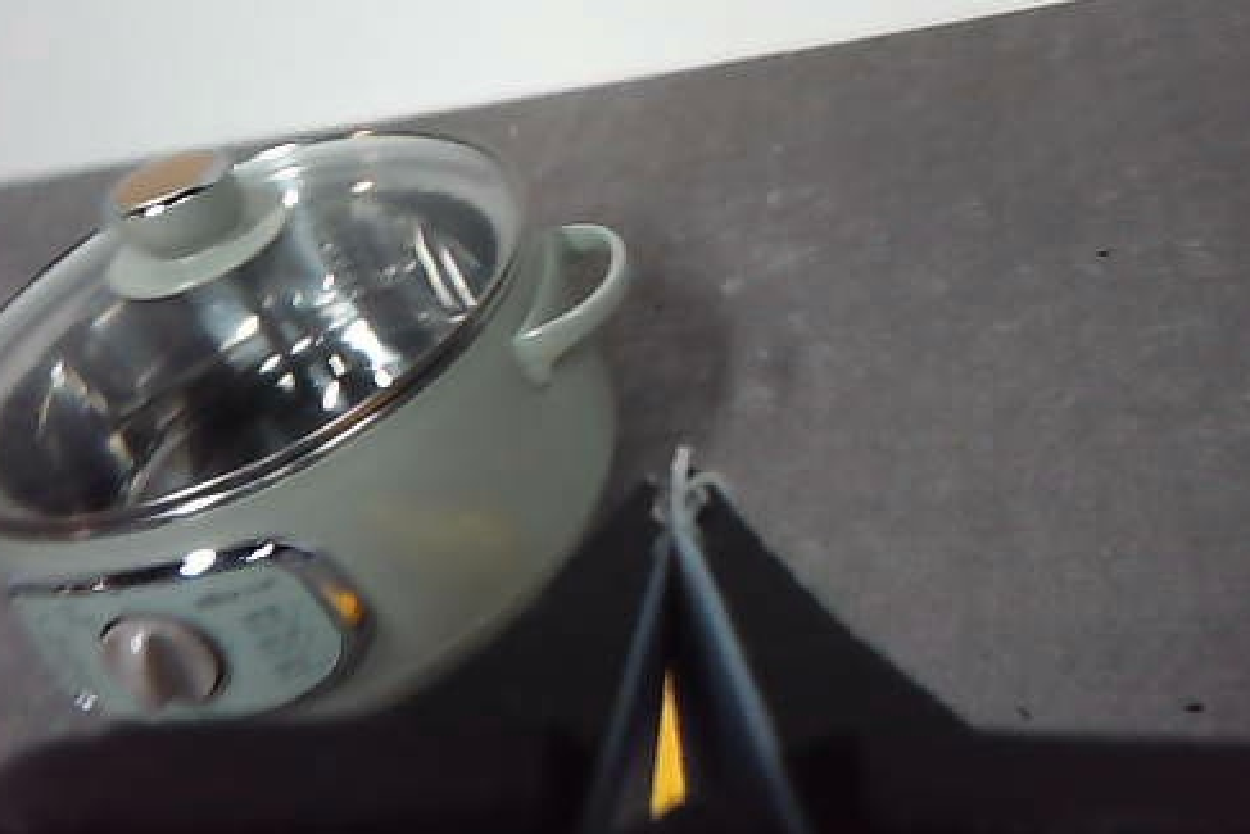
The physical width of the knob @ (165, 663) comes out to 3.7 cm.
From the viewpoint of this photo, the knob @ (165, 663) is 37.0 cm away.
